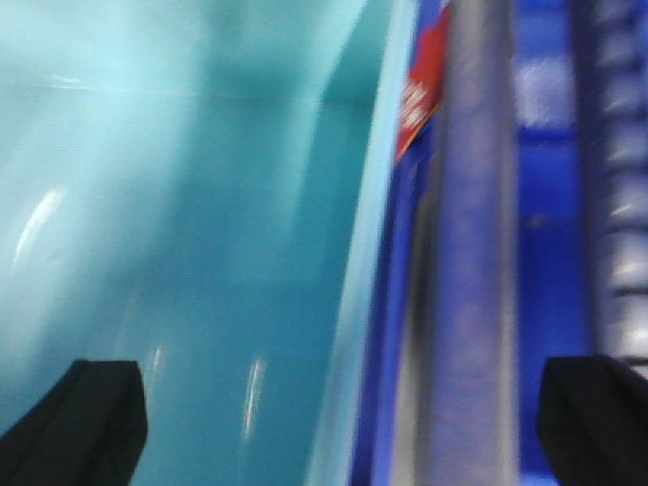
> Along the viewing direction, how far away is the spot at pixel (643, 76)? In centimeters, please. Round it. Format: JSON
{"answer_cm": 35}
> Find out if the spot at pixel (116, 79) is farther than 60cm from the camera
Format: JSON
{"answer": false}
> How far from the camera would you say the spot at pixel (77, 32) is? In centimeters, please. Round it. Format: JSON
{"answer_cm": 28}
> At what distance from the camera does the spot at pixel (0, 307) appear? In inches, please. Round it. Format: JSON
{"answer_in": 11}
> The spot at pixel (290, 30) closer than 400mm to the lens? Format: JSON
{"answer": true}
